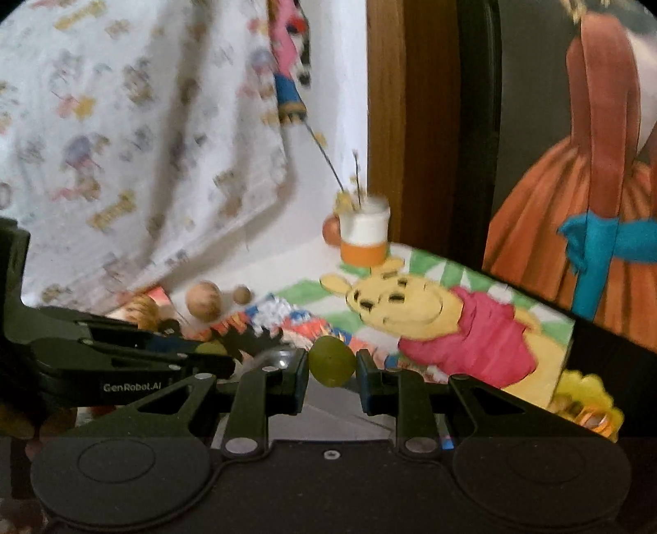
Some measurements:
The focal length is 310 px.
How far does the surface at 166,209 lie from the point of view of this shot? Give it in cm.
37.2 centimeters.
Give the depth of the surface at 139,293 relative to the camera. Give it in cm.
38.4 centimeters.
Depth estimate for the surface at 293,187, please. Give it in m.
0.524 meters.
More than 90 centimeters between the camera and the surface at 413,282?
No.
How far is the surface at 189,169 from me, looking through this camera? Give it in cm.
37.4 centimeters.
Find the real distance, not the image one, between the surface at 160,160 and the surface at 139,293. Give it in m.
0.192 meters.
